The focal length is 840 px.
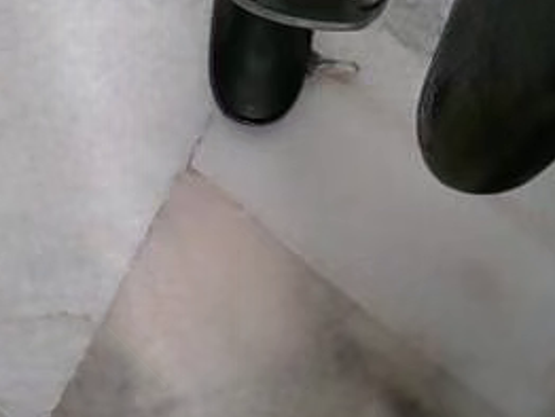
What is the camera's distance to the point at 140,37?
603mm

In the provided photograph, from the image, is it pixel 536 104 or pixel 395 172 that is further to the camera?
pixel 395 172

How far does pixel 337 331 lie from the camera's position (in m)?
0.61

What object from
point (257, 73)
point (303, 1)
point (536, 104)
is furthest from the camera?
point (257, 73)

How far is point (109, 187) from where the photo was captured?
60.0cm

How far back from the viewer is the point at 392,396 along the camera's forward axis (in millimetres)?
617

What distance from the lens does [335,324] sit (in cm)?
61.4

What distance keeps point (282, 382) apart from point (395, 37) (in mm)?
259

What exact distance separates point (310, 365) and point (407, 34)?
0.806 ft

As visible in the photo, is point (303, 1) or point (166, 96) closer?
point (303, 1)

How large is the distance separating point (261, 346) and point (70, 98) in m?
0.22

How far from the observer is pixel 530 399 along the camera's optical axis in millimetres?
624

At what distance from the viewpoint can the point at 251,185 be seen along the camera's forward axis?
0.61 meters

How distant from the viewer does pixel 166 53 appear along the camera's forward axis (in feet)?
1.98

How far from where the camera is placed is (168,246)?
60.3 cm

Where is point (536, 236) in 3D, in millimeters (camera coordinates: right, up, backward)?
(181, -20, -627)

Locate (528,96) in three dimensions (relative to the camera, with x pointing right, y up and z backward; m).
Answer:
(0.024, 0.011, -0.085)

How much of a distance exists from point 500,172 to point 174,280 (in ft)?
1.69

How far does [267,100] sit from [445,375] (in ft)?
0.77

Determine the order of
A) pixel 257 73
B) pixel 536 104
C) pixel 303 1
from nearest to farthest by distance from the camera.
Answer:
pixel 536 104, pixel 303 1, pixel 257 73

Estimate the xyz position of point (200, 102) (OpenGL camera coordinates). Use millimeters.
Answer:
(-57, 75, -607)

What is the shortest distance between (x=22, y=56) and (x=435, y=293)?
0.34 meters
